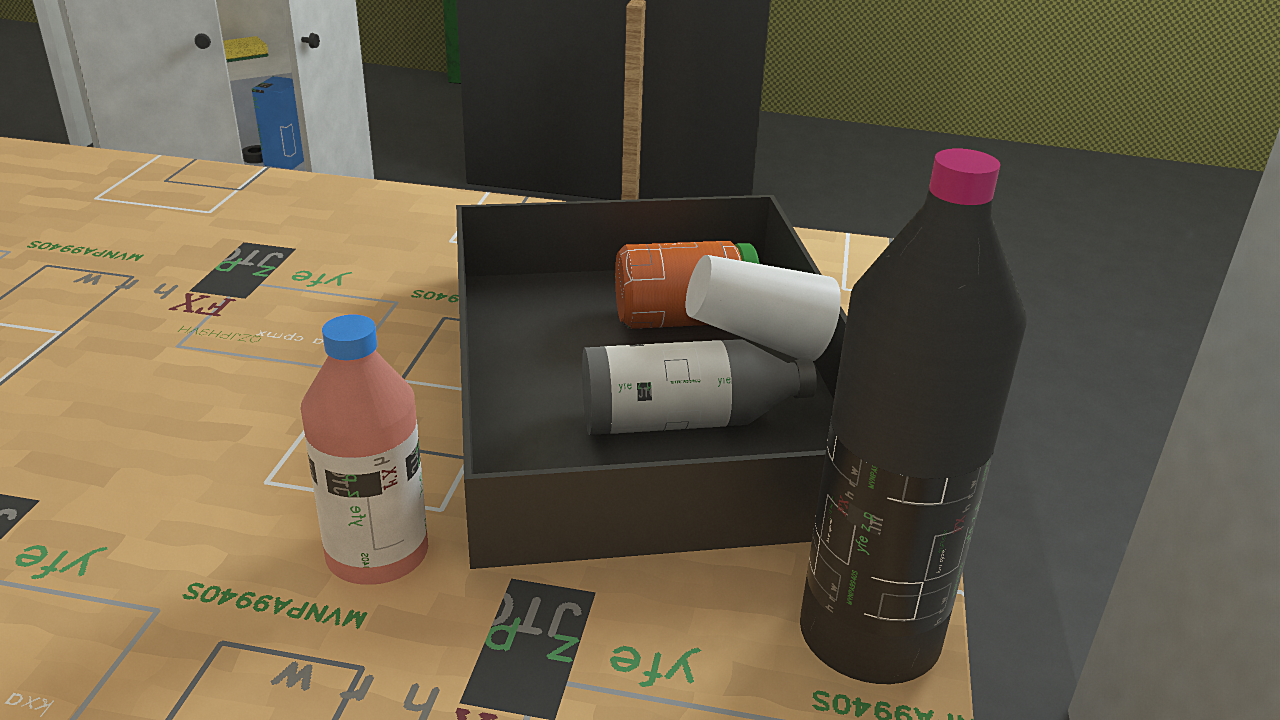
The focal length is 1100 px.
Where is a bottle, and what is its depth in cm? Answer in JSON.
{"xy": [913, 431], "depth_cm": 55.2}
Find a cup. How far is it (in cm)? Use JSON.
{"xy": [766, 304], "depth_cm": 82.8}
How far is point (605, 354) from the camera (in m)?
0.815
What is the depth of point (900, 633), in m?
0.627
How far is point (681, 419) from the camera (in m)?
0.820
